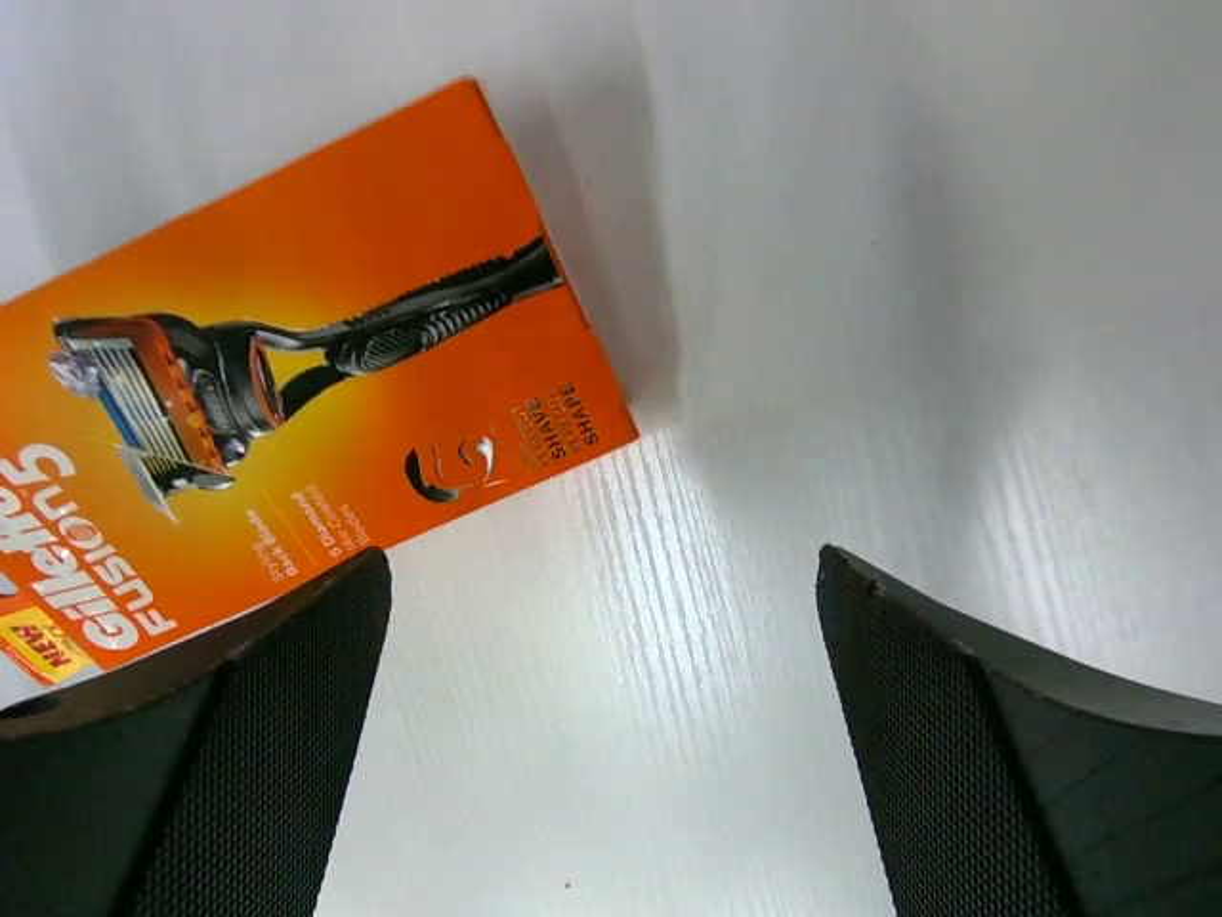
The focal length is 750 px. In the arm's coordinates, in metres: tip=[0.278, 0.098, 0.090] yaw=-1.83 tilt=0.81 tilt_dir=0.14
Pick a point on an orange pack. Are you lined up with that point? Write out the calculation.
Orange pack: at (287, 440)
Where the gripper would land if lowered vertically: (700, 496)
Gap right in the image: about -0.096 m
Gap up in the image: about 0.019 m
Image right, in the arm's axes = (cos(yaw), sin(yaw)) = (cos(-1.83), sin(-1.83)) = (-0.256, -0.967)
Image up, in the arm's axes = (-sin(yaw), cos(yaw)) = (0.967, -0.256)
Move = gap right * image right + gap up * image up = -0.096 * (-0.256, -0.967) + 0.019 * (0.967, -0.256) = (0.043, 0.088) m
Goal = tip + move = (0.278, 0.098) + (0.043, 0.088) = (0.321, 0.186) m
Distance to move = sqrt(0.043^2 + 0.088^2) = 0.098 m
Lined up (within 0.02 m)? 0.098 >= 0.02, so no
